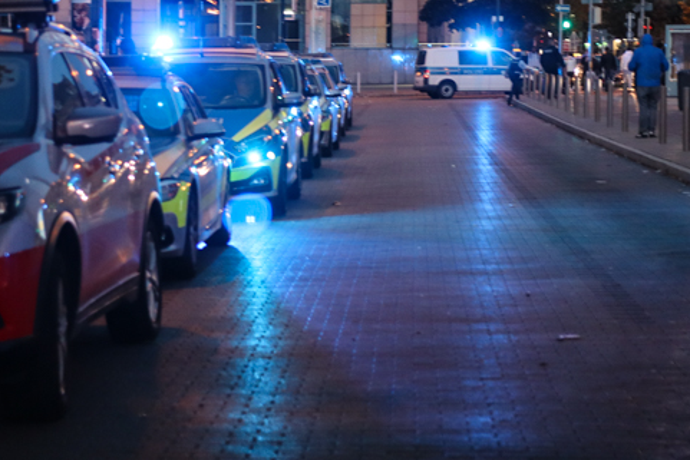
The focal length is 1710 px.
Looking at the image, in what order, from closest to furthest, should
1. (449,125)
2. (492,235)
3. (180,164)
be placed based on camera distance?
1. (180,164)
2. (492,235)
3. (449,125)

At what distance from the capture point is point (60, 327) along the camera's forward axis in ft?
23.2

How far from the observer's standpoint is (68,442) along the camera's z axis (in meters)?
6.82

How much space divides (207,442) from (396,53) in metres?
68.8

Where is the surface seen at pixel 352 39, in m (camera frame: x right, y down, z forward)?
(0.33, -8.35, 74.68)

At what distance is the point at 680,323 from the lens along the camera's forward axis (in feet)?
33.3

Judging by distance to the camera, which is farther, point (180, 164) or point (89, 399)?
point (180, 164)

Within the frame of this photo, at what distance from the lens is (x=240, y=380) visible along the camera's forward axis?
823 cm

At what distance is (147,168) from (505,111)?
43186mm

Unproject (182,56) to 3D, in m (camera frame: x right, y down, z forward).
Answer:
(-1.78, -1.91, 18.70)

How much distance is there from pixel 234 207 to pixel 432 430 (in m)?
11.1

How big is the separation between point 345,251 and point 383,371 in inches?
221

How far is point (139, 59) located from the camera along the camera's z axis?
46.5 feet

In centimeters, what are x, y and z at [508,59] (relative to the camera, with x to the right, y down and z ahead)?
(625, -654, 6579)

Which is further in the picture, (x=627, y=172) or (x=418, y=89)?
(x=418, y=89)

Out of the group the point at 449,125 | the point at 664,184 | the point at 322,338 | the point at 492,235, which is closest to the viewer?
the point at 322,338

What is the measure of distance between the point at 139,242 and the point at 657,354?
2754mm

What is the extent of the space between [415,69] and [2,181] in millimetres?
63744

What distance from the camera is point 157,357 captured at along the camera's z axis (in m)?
8.88

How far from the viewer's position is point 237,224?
16540 millimetres

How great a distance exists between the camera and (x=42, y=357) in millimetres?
6861

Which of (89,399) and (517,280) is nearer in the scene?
(89,399)

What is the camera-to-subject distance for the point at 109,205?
323 inches
